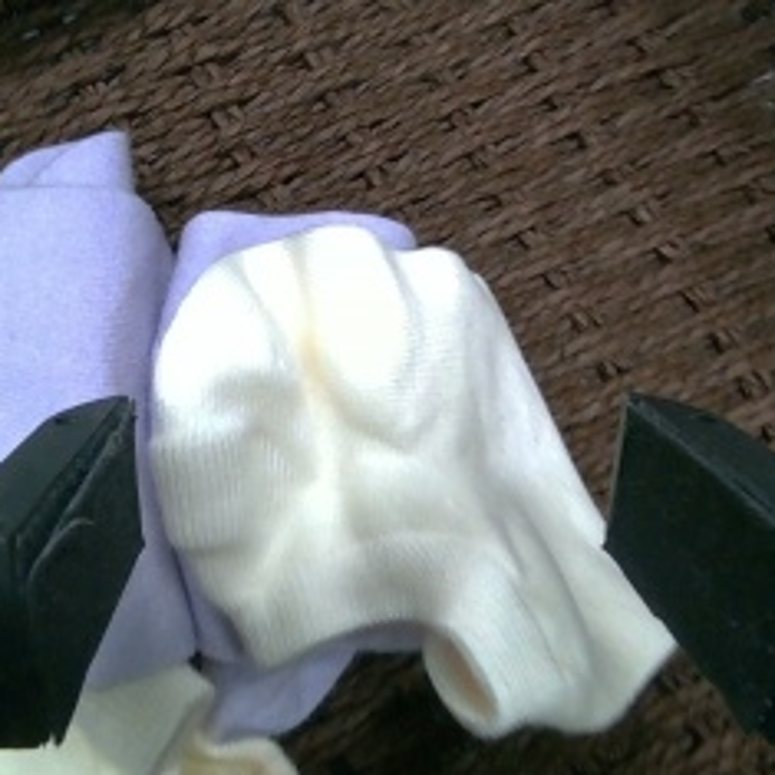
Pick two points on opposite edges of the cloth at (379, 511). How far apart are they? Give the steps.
Real size ≈ 9.7 cm
Edge pixels: (244, 251), (495, 733)
Size in the image = sqrt((495 - 244)^2 + (733 - 251)^2) = 543 px
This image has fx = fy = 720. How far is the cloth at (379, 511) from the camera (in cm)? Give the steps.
Depth = focal length * real size / size in the image = 720 * 9.7 / 543 = 12.9 cm
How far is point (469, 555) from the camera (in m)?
0.12
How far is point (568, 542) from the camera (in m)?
0.12
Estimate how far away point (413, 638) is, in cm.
13.1
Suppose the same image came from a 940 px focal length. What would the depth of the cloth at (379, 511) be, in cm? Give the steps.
Depth = focal length * real size / size in the image = 940 * 9.7 / 543 = 16.8 cm
